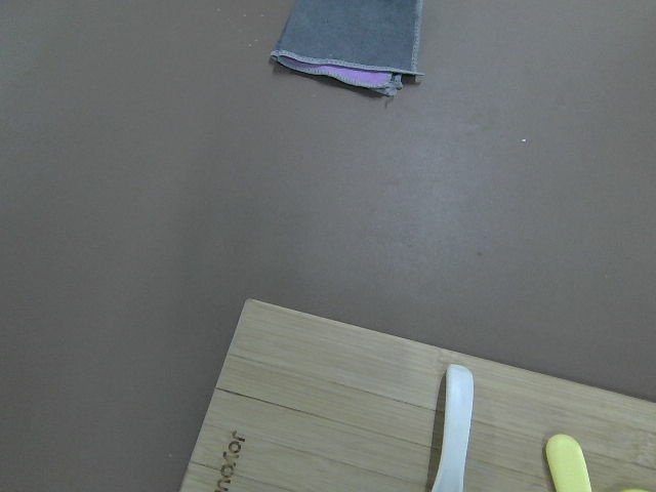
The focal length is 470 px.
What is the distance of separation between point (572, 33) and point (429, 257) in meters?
0.30

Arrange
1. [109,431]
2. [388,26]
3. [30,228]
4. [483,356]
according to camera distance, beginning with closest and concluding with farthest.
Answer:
[109,431], [483,356], [30,228], [388,26]

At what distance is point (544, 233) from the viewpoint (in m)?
0.38

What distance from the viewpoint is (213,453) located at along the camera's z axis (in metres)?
0.29

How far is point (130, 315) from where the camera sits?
0.34 metres

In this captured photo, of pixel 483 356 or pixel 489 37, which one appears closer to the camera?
pixel 483 356

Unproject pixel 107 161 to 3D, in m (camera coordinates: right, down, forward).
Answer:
(-0.182, -0.068, 0.389)

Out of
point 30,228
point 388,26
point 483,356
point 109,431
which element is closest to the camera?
point 109,431

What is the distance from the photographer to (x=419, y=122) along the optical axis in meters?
0.42

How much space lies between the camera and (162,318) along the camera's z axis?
0.34m

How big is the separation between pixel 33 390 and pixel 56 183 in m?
0.16

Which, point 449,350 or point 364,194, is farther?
point 364,194

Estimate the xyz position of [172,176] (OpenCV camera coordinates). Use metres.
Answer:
(-0.128, -0.055, 0.386)

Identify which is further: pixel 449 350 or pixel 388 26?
pixel 388 26

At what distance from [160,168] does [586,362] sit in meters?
0.36

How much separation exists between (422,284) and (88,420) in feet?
0.81

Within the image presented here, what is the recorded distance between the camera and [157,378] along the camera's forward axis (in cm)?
32.1

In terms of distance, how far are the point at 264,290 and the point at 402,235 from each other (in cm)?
11.6

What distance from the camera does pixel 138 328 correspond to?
334 millimetres

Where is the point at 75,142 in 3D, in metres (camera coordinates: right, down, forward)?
(-0.212, -0.085, 0.395)

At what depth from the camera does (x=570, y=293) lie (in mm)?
360

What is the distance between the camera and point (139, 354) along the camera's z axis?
327mm

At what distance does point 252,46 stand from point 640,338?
1.340 feet
